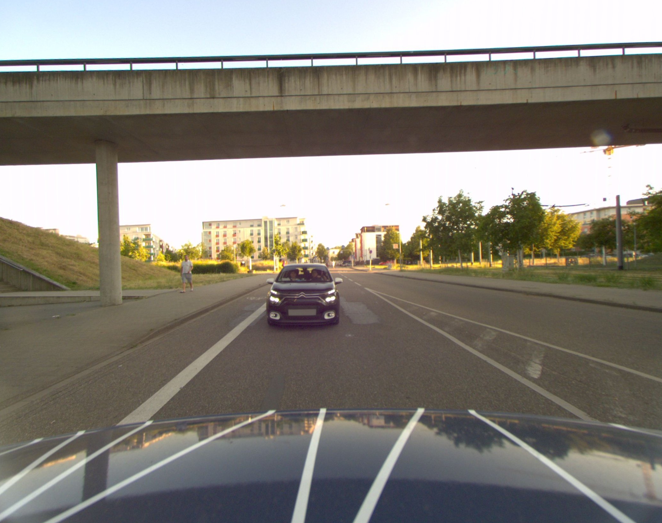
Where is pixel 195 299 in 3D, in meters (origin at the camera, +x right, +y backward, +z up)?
(-5.45, -11.45, -1.55)

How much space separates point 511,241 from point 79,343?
76.8 feet

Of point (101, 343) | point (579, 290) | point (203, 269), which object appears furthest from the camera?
point (203, 269)

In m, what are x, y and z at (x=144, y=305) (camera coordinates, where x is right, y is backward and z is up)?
(-6.81, -10.37, -1.60)

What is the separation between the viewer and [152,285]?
58.4 feet

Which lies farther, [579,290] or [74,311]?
[579,290]

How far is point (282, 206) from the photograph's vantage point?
1450 inches

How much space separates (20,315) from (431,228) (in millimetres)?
29243

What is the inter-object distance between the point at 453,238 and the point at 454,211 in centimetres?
259

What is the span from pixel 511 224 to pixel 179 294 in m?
20.7

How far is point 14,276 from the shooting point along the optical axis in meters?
14.0

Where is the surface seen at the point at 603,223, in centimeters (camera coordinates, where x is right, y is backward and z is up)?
(2716, -2959, 379)

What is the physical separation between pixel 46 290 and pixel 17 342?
11327 millimetres

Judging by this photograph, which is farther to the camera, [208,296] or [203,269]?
[203,269]

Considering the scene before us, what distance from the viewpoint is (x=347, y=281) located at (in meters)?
21.8

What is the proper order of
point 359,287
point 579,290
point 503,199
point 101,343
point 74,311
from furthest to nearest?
point 503,199
point 359,287
point 579,290
point 74,311
point 101,343

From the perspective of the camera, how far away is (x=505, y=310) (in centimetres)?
915

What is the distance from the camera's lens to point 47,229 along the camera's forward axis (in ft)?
72.8

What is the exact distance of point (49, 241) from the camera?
20989mm

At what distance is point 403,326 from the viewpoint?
23.4ft

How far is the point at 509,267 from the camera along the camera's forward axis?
2537 cm

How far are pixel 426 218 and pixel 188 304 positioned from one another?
938 inches

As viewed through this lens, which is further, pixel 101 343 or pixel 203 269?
pixel 203 269
